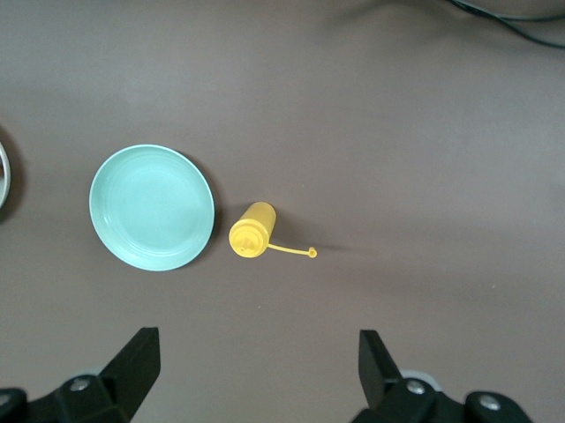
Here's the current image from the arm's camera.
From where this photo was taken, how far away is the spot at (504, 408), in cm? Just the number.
9.2
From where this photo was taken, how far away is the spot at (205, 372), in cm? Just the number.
60.5
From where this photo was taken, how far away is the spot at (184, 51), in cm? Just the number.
50.1
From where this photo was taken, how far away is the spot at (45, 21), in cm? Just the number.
50.5
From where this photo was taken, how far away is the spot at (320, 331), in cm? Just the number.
57.5
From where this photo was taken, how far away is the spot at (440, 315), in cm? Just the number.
55.7
